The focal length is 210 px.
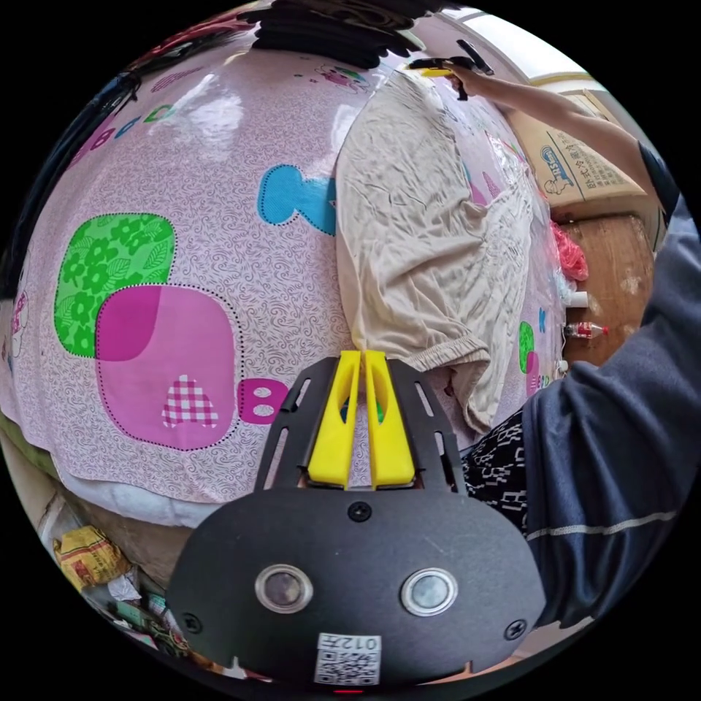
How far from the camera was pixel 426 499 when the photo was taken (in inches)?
1.93

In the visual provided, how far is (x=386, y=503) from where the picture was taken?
0.05 metres

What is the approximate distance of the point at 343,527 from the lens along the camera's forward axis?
0.142 feet

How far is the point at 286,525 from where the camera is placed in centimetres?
4.3

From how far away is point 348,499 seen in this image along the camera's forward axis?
0.05 m

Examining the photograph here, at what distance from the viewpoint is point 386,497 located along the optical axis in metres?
0.05
